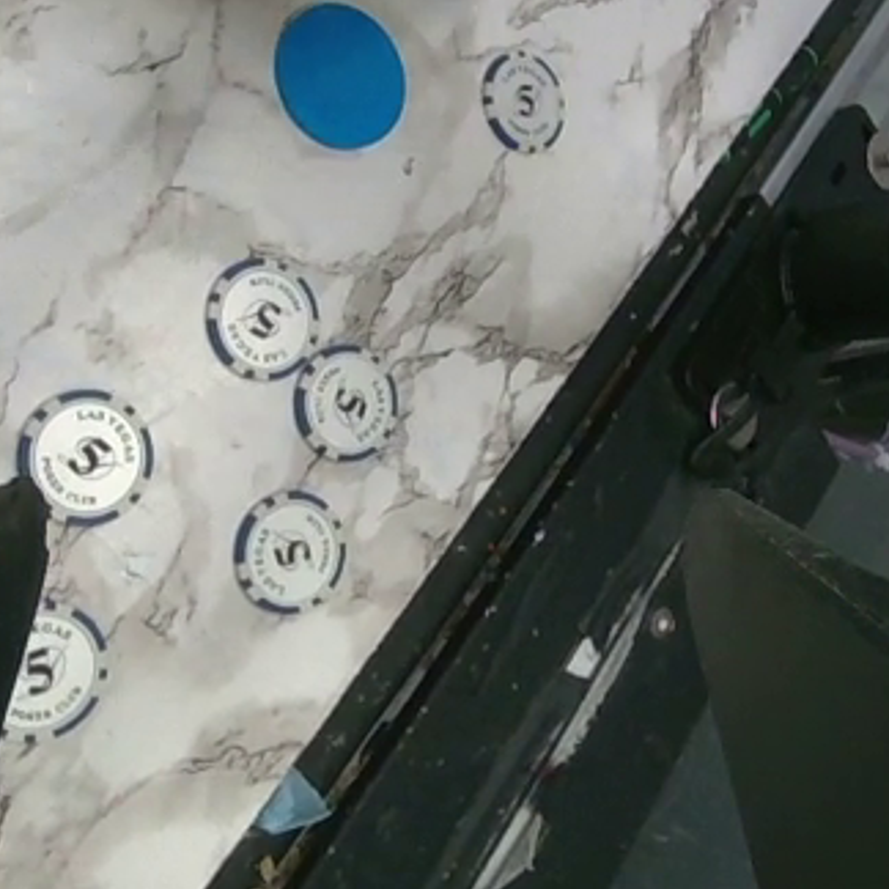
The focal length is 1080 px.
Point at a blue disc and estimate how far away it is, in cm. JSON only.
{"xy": [336, 64], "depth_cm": 37.0}
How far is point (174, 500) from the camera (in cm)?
33.4
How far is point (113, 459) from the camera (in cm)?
32.1
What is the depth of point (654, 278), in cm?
46.2
